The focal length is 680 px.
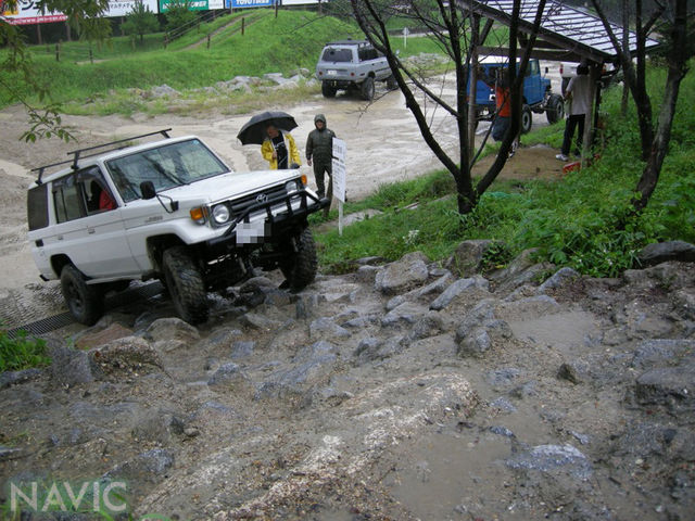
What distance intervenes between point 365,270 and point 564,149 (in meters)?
6.16

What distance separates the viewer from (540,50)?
12.3 metres

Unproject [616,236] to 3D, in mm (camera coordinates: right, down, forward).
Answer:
(2482, -226, 6262)

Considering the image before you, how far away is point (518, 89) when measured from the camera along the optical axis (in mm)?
7109

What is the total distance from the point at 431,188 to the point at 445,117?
1057 centimetres

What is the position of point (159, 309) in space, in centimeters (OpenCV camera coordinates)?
(-245, 64, 882)

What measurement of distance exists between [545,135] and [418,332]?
38.3 feet

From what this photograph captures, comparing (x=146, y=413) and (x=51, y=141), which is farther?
(x=51, y=141)

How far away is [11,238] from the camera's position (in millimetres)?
12859

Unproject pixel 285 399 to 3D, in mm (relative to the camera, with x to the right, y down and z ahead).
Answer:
(-442, 988, 4801)

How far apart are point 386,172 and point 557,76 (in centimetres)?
1933

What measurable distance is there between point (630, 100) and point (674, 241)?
11.1m

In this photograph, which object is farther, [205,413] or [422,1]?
[422,1]

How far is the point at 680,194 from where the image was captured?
21.0 feet

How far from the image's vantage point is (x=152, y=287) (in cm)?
1031

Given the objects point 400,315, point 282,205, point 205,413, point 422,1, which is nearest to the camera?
point 205,413

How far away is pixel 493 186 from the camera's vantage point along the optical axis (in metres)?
10.9

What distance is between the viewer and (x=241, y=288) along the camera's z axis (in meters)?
9.21

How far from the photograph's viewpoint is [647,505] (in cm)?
300

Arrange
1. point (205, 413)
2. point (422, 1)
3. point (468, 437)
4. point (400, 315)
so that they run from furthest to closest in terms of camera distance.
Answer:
point (422, 1)
point (400, 315)
point (205, 413)
point (468, 437)

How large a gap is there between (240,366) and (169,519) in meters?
2.77

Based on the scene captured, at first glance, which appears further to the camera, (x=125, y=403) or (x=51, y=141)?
(x=51, y=141)

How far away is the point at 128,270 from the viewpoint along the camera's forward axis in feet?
26.2
